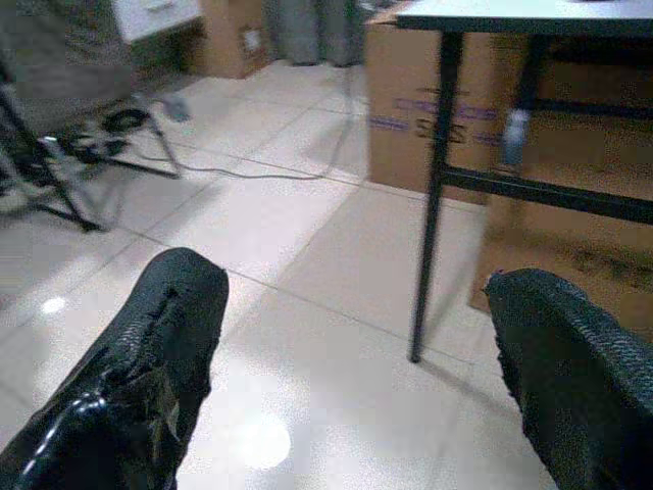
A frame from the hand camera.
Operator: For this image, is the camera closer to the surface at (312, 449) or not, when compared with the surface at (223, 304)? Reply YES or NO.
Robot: NO
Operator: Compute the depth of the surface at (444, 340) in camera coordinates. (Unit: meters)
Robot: 0.936 m
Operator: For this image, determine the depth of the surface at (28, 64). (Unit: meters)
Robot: 1.042 m
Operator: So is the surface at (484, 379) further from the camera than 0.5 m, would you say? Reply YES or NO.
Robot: YES
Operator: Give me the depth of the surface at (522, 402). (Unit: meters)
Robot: 0.089 m
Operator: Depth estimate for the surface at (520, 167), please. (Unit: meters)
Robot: 0.694 m
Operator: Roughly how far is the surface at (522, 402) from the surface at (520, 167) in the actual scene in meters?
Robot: 0.688 m
